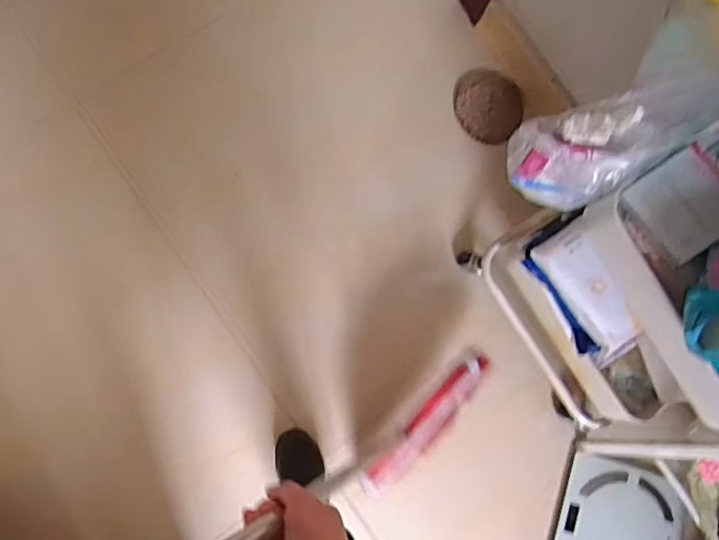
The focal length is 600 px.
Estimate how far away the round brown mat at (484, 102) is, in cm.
126.6
